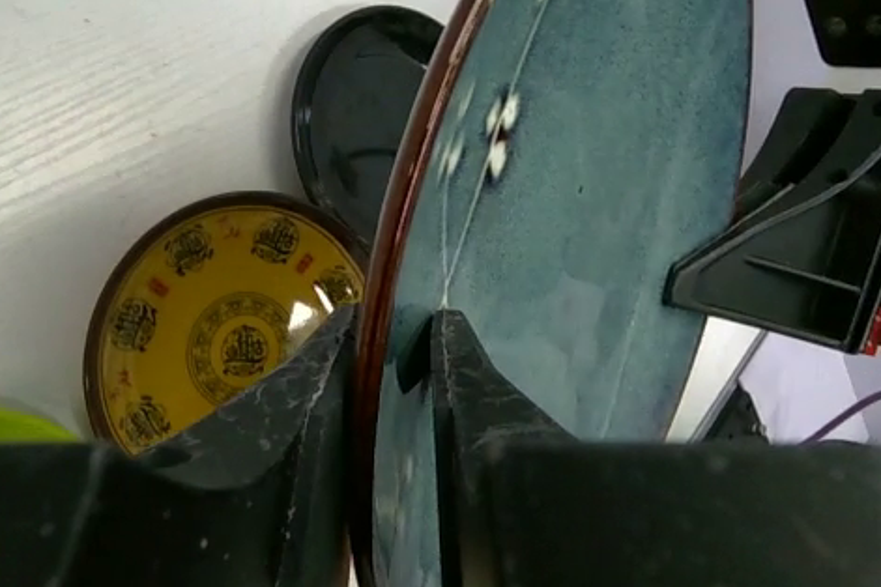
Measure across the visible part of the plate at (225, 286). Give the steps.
Physical size ≈ 13.2 cm
Edge pixels: (86, 397), (322, 213)
Size in the image = √((322 − 86)² + (397 − 213)²) = 299 px
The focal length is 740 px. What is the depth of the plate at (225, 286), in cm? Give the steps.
Depth = focal length × physical size ÷ size in the image = 740 × 13.2 ÷ 299 = 32.7 cm
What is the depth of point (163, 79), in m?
0.335
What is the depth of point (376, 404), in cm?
11.5
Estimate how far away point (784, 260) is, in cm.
27.6
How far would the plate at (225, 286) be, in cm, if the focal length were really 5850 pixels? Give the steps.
Depth = focal length × physical size ÷ size in the image = 5850 × 13.2 ÷ 299 = 258.3 cm
